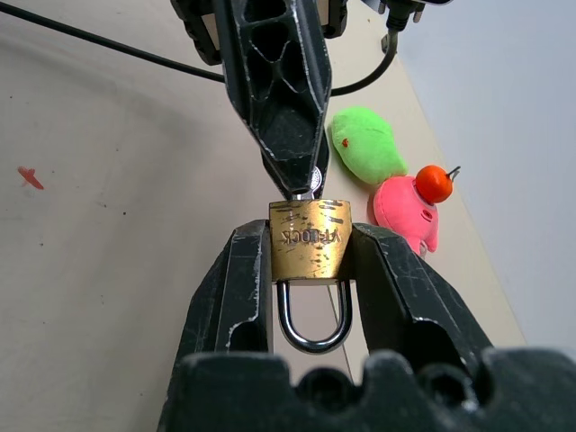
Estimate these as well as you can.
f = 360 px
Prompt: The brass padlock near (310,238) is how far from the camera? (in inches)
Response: ~4 in.

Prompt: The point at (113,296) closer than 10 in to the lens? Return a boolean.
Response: True

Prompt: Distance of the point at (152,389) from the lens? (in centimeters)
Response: ~19 cm.

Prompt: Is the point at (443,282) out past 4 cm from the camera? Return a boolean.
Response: True

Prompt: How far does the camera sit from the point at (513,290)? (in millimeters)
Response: ~519 mm.

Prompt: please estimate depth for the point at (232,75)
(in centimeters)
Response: ~9 cm.

